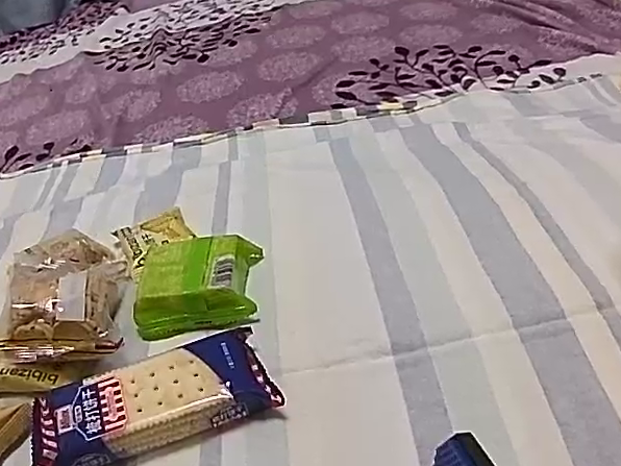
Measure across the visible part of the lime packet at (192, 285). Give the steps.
Real size ≈ 6.4 cm
Endpoints: (137, 295), (248, 276)
Apparent size = √((248 - 137)² + (295 - 276)²) = 113 px
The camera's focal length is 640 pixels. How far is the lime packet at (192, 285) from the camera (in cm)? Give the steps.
Distance = focal length · real size / apparent size = 640 · 6.4 / 113 = 36.2 cm
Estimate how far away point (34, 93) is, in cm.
104.9
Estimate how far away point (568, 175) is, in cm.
40.3
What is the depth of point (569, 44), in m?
0.781
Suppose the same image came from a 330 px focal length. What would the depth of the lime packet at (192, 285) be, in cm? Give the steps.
Distance = focal length · real size / apparent size = 330 · 6.4 / 113 = 18.7 cm
